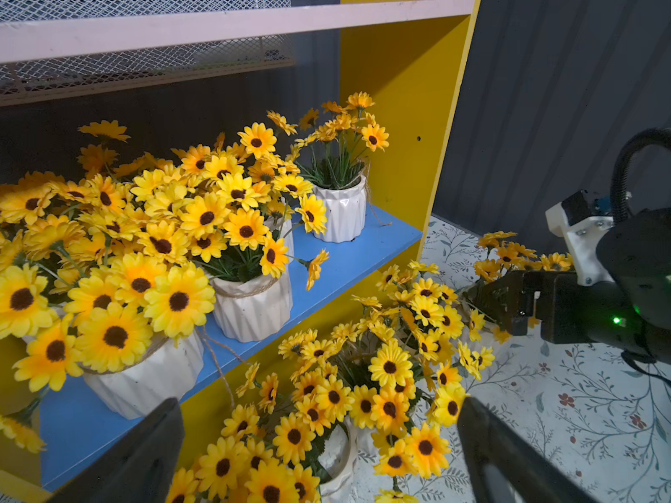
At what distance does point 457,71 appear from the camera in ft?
1.073

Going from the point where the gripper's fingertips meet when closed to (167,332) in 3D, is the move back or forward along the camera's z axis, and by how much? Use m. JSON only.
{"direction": "forward", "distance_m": 0.069}

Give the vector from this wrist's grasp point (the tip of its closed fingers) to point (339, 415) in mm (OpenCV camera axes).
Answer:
(8, 87, 157)

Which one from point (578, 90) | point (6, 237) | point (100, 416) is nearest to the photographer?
point (6, 237)

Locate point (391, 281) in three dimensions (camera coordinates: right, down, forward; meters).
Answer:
(0.066, 0.034, 0.349)

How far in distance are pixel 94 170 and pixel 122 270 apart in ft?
0.508

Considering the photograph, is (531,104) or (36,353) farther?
(531,104)

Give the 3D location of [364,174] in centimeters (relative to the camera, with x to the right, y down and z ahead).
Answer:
(4.1, -10.7, 41.9)

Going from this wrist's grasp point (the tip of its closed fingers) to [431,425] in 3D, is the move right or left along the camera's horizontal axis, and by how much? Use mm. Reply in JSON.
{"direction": "right", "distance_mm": 90}

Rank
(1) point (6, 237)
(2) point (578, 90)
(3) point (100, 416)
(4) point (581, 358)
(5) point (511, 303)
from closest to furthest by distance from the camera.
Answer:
(1) point (6, 237)
(3) point (100, 416)
(5) point (511, 303)
(4) point (581, 358)
(2) point (578, 90)

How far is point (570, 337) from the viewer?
292mm

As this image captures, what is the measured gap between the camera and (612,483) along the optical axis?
13.35 inches

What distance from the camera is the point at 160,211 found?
0.690 feet

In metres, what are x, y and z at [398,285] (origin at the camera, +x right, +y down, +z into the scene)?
(0.079, 0.041, 0.368)

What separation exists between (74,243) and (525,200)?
2.523 feet

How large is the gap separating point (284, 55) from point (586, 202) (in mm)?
424

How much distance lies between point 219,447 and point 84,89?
365mm

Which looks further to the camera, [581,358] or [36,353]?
[581,358]

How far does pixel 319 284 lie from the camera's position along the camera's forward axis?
1.186ft

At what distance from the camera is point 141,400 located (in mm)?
225

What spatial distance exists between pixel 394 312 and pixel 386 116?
266 mm

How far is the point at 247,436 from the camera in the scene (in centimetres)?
26.4

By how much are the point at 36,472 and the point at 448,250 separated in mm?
669

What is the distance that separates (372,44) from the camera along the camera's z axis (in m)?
0.391

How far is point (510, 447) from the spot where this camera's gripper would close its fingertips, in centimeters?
5.4

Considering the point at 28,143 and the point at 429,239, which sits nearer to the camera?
the point at 28,143

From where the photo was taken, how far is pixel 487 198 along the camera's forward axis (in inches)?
27.90
